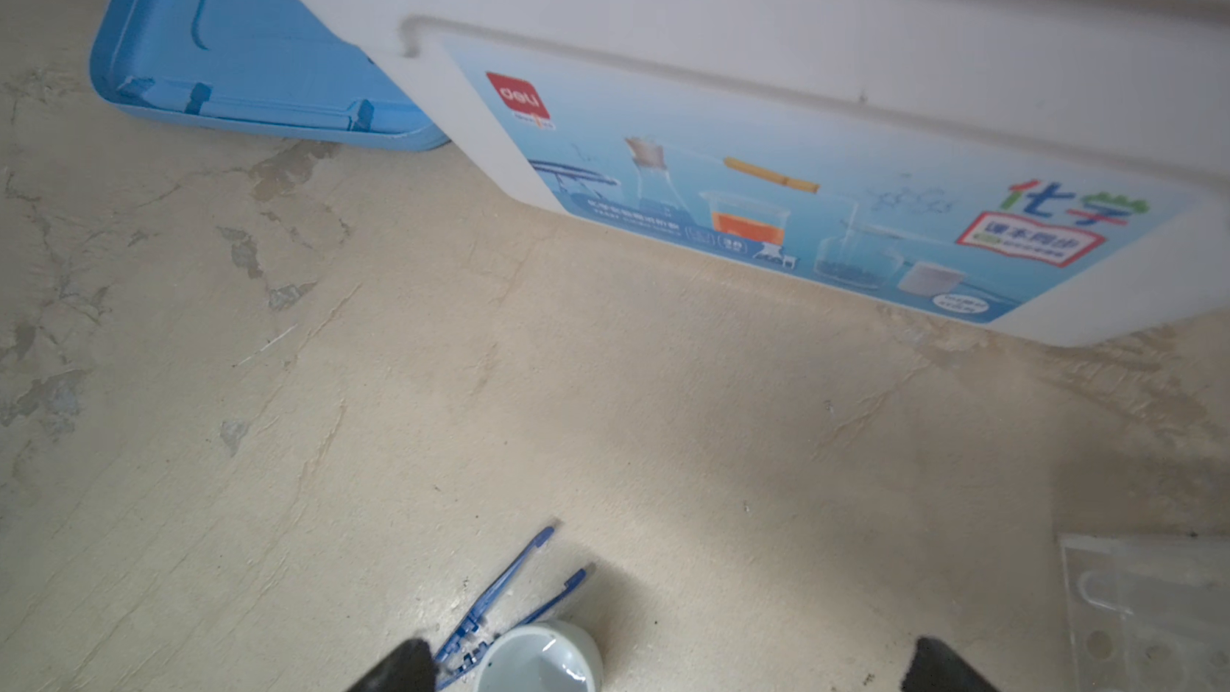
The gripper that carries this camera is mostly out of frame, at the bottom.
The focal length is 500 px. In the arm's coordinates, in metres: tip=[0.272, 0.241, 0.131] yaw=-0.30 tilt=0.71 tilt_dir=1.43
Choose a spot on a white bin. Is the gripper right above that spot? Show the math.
White bin: at (1100, 132)
Going straight down, the gripper lands at: (707, 588)
Error right in the image: about 0.082 m
Error up in the image: about 0.090 m
Image right, in the arm's axes = (cos(yaw), sin(yaw)) = (cos(-0.30), sin(-0.30)) = (0.955, -0.296)
Image up, in the arm's axes = (-sin(yaw), cos(yaw)) = (0.296, 0.955)
Move = error right * image right + error up * image up = 0.082 * (0.955, -0.296) + 0.090 * (0.296, 0.955) = (0.105, 0.062) m
Goal = tip + move = (0.272, 0.241) + (0.105, 0.062) = (0.377, 0.303) m
Length of the move = sqrt(0.105^2 + 0.062^2) = 0.122 m
Lined up (within 0.02 m)? 0.122 >= 0.02, so no
